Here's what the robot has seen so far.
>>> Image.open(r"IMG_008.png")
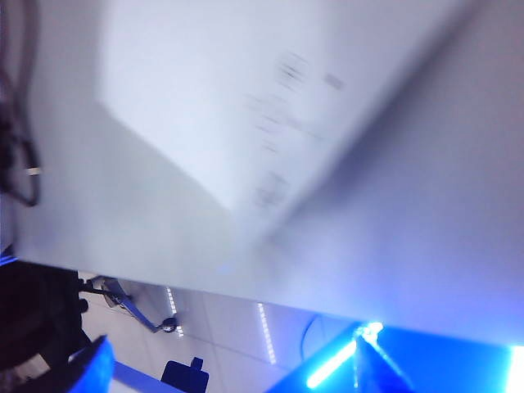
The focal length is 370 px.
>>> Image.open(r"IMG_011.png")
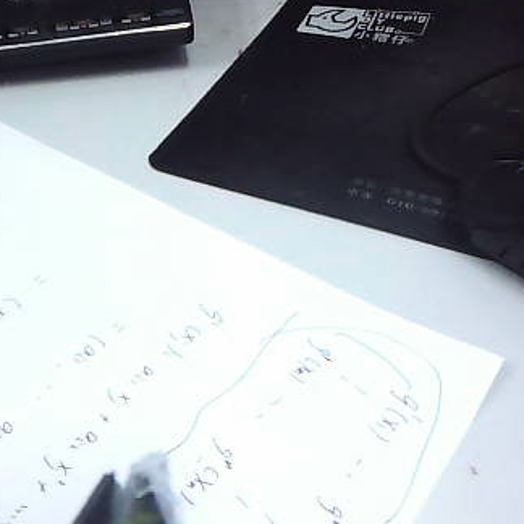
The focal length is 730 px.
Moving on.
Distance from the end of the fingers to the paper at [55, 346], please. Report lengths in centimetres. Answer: 17.4 cm
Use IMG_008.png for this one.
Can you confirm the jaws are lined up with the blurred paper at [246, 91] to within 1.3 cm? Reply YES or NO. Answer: NO
